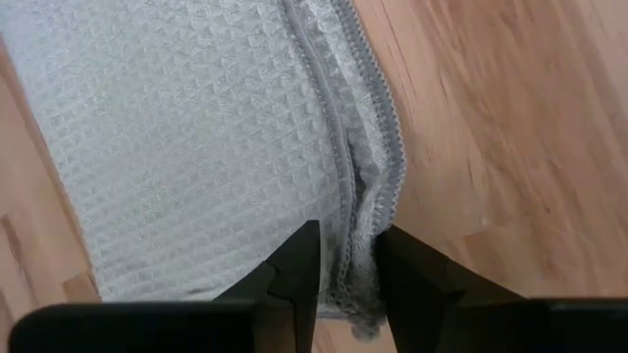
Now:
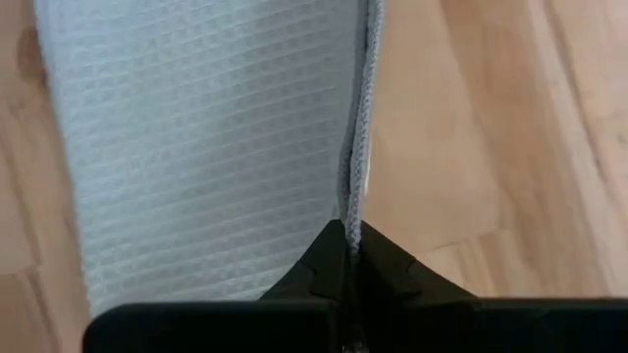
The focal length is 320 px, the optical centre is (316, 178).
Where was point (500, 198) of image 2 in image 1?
[491, 182]
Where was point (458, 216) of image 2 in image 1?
[430, 212]
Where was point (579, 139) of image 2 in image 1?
out of view
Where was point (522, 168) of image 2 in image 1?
[524, 132]
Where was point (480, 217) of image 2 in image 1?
[462, 211]
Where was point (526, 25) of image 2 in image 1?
out of view
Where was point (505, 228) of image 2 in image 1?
[504, 226]
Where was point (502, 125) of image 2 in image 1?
[483, 70]
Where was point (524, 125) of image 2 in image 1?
[521, 62]
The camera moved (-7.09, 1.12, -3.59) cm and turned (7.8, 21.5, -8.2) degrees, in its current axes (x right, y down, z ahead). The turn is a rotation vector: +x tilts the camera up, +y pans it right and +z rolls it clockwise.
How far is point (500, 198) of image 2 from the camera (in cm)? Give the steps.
Same point in image 1: (491, 182)
Lens distortion: small
With the camera's turn undone = (491, 182) rotated by (-7.8, -21.5, 8.2) degrees = (353, 238)
Disparity in x = 353 - 500 = -147 px
Pixels from centre = 353 - 316 = 37 px
Depth = (focal length * move right - pixels from centre * move ahead) / disparity = (320 * (-7.09) - 37 * (-3.59)) / (-147) = (-2268.8 - (-132.83)) / (-147) = -2135.97 / (-147) = 14.5 cm
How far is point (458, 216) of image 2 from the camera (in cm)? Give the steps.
Same point in image 1: (430, 212)
Lens distortion: small
With the camera's turn undone = (430, 212) rotated by (-7.8, -21.5, 8.2) degrees = (298, 261)
Disparity in x = 298 - 458 = -160 px
Pixels from centre = 298 - 316 = -18 px
Depth = (focal length * move right - pixels from centre * move ahead) / disparity = (320 * (-7.09) - (-18) * (-3.59)) / (-160) = (-2268.8 - 64.62) / (-160) = -2333.42 / (-160) = 14.6 cm
